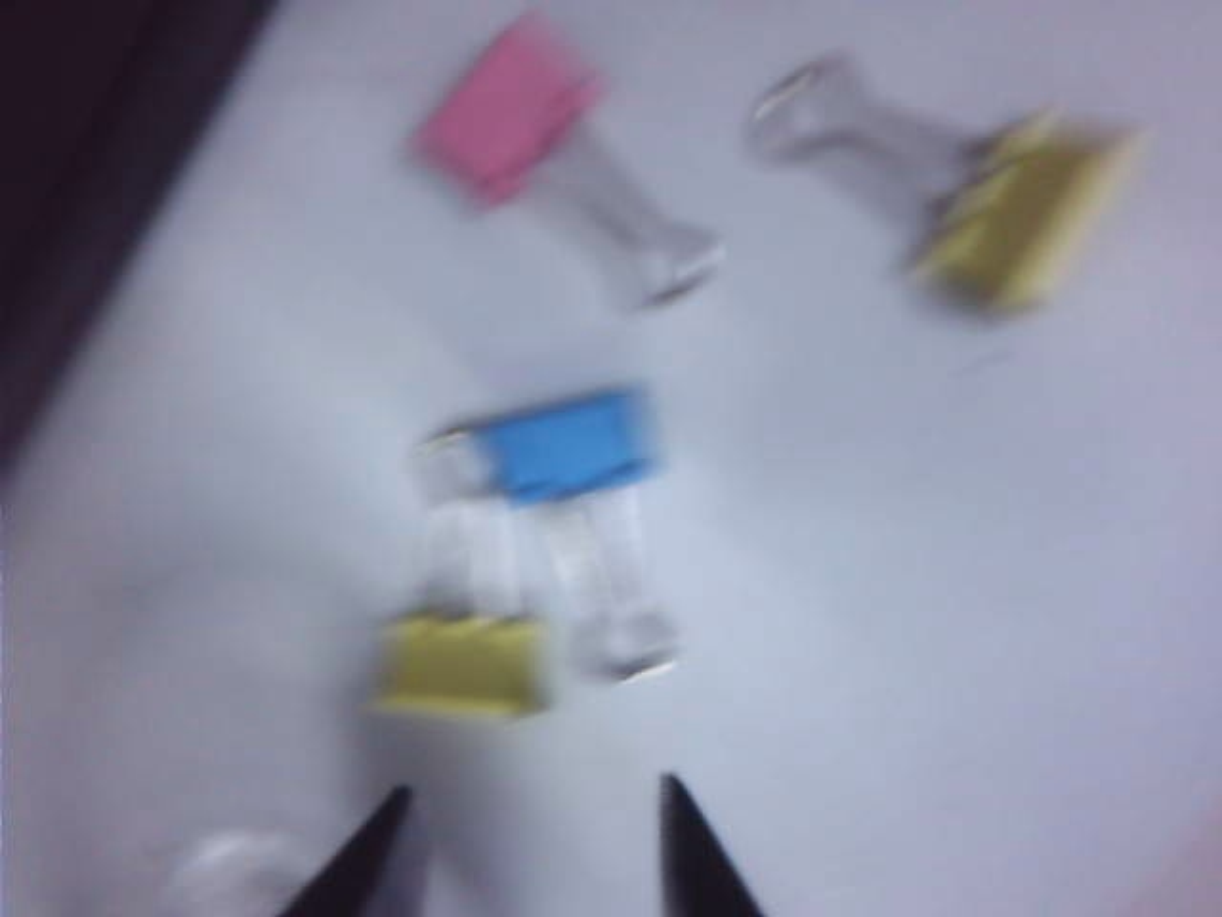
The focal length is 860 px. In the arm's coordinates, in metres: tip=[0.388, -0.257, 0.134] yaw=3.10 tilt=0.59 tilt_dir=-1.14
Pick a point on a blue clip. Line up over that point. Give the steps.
Blue clip: at (579, 447)
Spot straight below the gripper: (661, 692)
Gap right in the image ≈ -0.012 m
Gap up in the image ≈ 0.041 m
Image right, in the arm's axes = (cos(yaw), sin(yaw)) = (cos(3.10), sin(3.10)) = (-0.999, 0.042)
Image up, in the arm's axes = (-sin(yaw), cos(yaw)) = (-0.042, -0.999)
Move = gap right × image right + gap up × image up = -0.012 × (-0.999, 0.042) + 0.041 × (-0.042, -0.999) = (0.010, -0.041) m
New position = tip + move = (0.388, -0.257) + (0.010, -0.041) = (0.398, -0.298) m
Distance to move = √(0.010² + (-0.041)²) = 0.042 m
Already lined up (within 0.02 m)? 0.042 ≥ 0.02, so no
